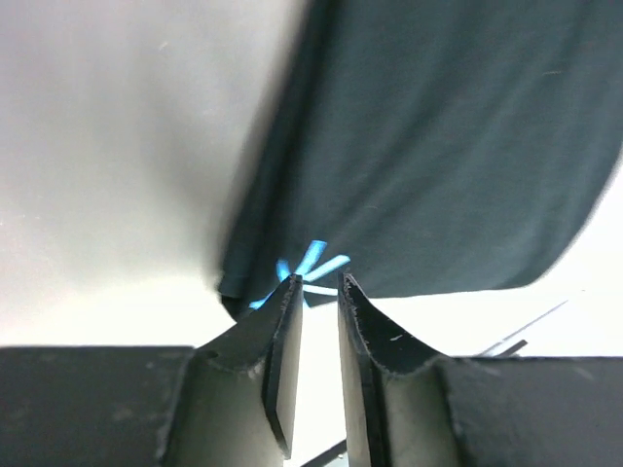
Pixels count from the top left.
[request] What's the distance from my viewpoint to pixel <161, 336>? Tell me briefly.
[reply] The distance between the lens and pixel <161, 336> is 6 inches.
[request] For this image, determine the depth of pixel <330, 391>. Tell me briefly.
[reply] Relative to the camera, pixel <330, 391> sits at a depth of 12 inches.
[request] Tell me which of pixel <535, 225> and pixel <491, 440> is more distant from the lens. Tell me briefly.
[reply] Between pixel <535, 225> and pixel <491, 440>, the object deeper in the scene is pixel <535, 225>.
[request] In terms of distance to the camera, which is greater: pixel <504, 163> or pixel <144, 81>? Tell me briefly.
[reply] Between pixel <144, 81> and pixel <504, 163>, the one that lies farther from the camera is pixel <504, 163>.
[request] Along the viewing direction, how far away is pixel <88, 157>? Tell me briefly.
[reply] Along the camera's viewing axis, pixel <88, 157> is 4 inches out.
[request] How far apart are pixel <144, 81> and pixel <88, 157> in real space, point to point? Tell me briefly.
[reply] The distance separating pixel <144, 81> and pixel <88, 157> is roughly 1 inch.
